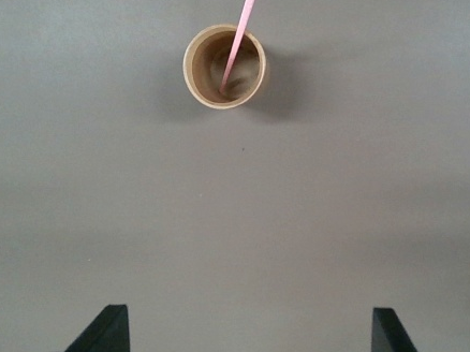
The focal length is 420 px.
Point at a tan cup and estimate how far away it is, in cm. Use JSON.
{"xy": [206, 57], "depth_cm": 46.2}
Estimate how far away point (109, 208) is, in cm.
56.7
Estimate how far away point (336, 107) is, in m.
0.54
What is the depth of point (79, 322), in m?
0.60
